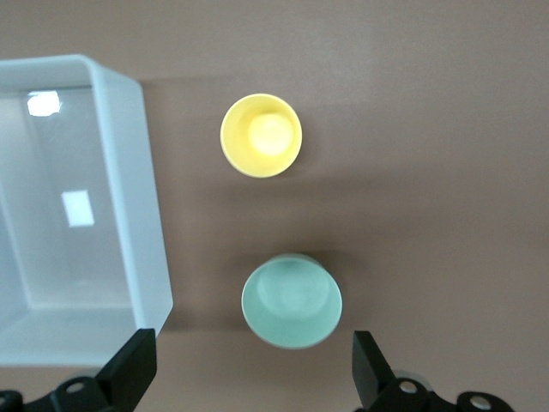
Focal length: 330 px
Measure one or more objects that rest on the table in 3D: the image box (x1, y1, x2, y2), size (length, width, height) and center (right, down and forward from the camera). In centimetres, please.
- yellow cup: [220, 94, 302, 178], [7.8, 7.6, 7.1], [-1.0, -7.5, 35.6] cm
- teal cup: [241, 254, 342, 348], [11.2, 11.0, 4.1], [2.1, 12.1, 42.0] cm

